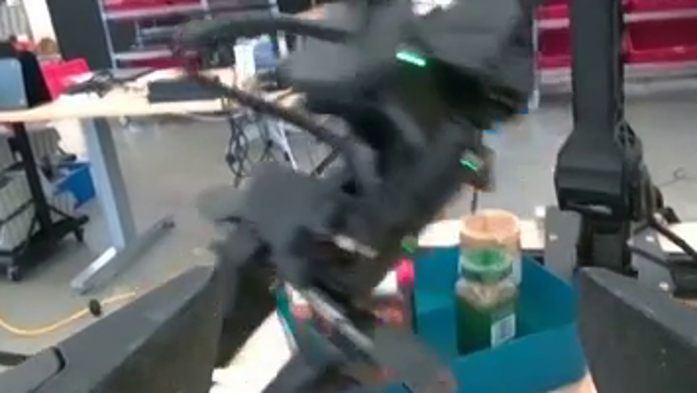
Q: whether the spot at pixel (246, 372) is farther from the viewer than the spot at pixel (362, 303)
A: Yes
Q: Taking 0.51 m as the threshold, is the spot at pixel (344, 32) beyond it from the camera?
A: No
Q: Order the spot at pixel (26, 258) and the spot at pixel (250, 146) by distance to the camera: which is closest? Use a full sentence.
A: Between the spot at pixel (26, 258) and the spot at pixel (250, 146), the lens is nearest to the spot at pixel (26, 258).
Q: how far apart the spot at pixel (246, 372) and the spot at pixel (362, 303)
[metres] Use a full sentence.
A: Between the spot at pixel (246, 372) and the spot at pixel (362, 303), the distance is 0.32 m.
Q: Please verify whether the lens is less than 9 m from the spot at pixel (666, 103).
A: Yes
Q: Camera-to-spot at pixel (79, 215) range in metres? Use a full sentence.
A: The camera is separated from the spot at pixel (79, 215) by 3.24 m.
Q: What's the distance between the spot at pixel (26, 258) and the spot at pixel (666, 103) in metres? Reply in plain English.
A: Straight-line distance, the spot at pixel (26, 258) to the spot at pixel (666, 103): 3.84 m.
